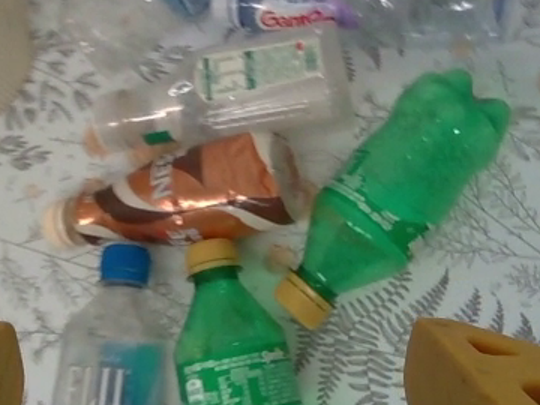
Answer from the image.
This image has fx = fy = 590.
Input: Does a push to the left in the image carry the yellow cap seen at (309, 309) away from or toward the green bottle seen at (396, 188)?
Output: away from
Input: Does nudging the yellow cap seen at (309, 309) on its right side, as the camera sees it, move it farther or closer, relative to the green bottle seen at (396, 188)?
Output: farther
